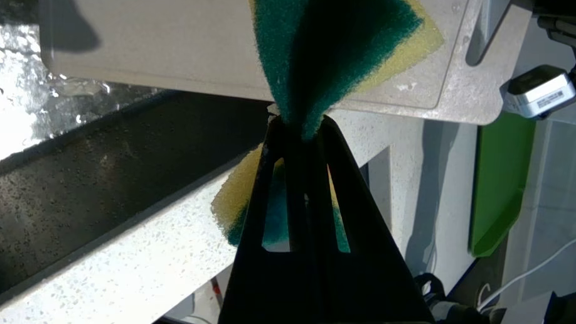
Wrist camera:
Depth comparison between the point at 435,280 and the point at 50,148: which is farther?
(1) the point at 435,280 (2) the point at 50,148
(1) the point at 435,280
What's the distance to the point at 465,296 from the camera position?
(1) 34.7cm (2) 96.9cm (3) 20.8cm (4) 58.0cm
(2) 96.9cm
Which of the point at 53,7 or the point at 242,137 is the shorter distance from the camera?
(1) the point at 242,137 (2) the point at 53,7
(2) the point at 53,7
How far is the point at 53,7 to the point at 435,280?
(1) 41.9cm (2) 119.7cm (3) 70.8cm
(3) 70.8cm
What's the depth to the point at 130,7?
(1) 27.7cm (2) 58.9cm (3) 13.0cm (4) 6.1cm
(1) 27.7cm
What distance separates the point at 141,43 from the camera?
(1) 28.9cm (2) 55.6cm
(1) 28.9cm
